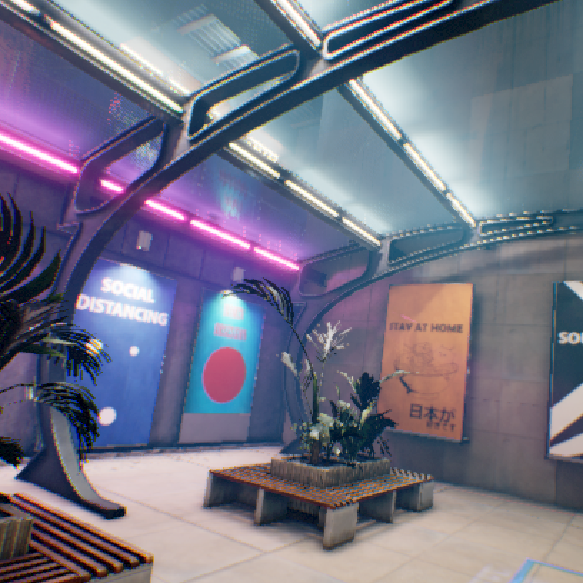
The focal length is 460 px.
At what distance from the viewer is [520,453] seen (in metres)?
11.2

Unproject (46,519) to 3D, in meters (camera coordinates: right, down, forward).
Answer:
(-2.52, 2.40, 5.10)

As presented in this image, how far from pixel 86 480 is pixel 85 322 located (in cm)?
411

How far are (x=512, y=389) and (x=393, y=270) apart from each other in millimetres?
4697

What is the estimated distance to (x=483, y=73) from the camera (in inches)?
573

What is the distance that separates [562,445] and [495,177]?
797 centimetres

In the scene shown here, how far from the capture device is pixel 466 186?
14.0 meters

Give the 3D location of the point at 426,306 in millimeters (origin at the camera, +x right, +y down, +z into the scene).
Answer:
(4011, 449, 13032)

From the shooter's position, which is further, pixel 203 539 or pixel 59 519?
pixel 203 539

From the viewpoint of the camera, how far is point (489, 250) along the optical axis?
13.1 m

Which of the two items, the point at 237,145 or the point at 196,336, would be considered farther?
the point at 196,336

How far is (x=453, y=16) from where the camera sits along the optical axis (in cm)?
521

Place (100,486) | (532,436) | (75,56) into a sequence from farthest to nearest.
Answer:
(532,436) → (100,486) → (75,56)

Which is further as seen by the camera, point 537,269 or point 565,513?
point 537,269

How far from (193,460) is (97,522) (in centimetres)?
513

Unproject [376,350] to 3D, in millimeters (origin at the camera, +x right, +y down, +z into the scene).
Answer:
(2844, 1961, 14710)

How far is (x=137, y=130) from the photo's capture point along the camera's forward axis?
923cm

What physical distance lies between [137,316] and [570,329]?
1076 centimetres

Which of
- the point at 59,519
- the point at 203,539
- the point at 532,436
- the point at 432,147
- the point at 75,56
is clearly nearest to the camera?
the point at 59,519

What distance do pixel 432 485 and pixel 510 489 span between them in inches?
141

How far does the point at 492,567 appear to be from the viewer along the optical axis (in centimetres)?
605

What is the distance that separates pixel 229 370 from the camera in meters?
14.3

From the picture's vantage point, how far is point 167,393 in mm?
12787
